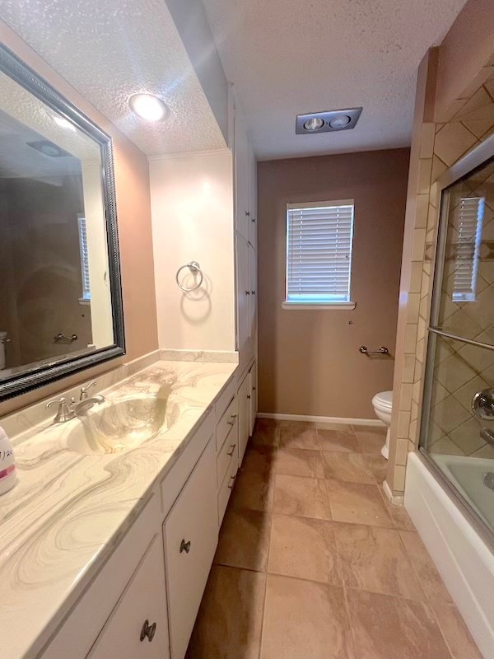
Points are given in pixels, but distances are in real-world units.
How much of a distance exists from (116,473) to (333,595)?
1.15m

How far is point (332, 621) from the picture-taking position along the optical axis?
1.07 m

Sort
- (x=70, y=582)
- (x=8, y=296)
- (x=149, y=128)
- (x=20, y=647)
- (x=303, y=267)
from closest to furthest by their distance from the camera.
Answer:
1. (x=20, y=647)
2. (x=70, y=582)
3. (x=8, y=296)
4. (x=149, y=128)
5. (x=303, y=267)

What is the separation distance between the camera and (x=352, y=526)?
4.89ft

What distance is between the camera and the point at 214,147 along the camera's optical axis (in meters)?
1.52

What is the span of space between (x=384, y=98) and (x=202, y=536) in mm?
2463

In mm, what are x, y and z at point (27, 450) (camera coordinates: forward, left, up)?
(790, 640, -352)

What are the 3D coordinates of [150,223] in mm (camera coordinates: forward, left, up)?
(1655, 591, 646)

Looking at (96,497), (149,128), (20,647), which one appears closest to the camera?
(20,647)

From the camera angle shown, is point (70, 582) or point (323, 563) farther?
point (323, 563)

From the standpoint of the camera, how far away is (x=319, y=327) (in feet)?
8.15

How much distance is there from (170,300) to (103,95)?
1.00 m

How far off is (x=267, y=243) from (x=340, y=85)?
116 centimetres

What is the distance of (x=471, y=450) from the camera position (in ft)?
5.03

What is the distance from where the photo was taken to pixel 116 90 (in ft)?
3.54

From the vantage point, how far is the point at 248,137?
1963 mm

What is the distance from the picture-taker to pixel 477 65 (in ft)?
3.35

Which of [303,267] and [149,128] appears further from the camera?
[303,267]

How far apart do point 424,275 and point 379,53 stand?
1.09 metres

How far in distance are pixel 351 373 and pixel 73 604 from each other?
2402mm

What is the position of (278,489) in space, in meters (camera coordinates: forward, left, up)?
(1.76, -0.21, -1.04)

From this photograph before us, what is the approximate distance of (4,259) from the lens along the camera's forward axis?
87cm

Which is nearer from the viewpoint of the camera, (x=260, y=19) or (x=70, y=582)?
(x=70, y=582)
